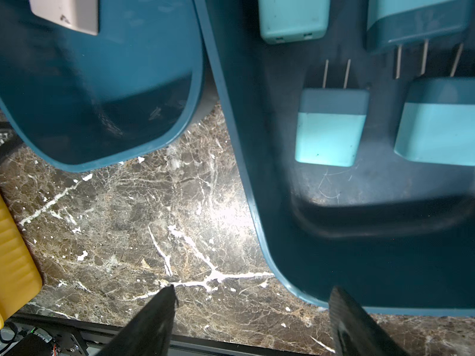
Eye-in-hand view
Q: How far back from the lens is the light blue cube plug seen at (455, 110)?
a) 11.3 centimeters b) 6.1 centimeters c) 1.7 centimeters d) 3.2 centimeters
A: a) 11.3 centimeters
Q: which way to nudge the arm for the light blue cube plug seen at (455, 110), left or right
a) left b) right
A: b) right
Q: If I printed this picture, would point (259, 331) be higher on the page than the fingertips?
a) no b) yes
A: a) no
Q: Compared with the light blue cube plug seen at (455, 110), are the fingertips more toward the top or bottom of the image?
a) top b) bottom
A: b) bottom
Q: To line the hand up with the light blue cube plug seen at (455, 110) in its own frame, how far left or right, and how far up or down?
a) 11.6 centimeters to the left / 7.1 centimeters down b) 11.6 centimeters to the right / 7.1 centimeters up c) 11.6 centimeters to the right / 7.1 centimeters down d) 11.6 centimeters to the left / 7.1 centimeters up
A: b) 11.6 centimeters to the right / 7.1 centimeters up
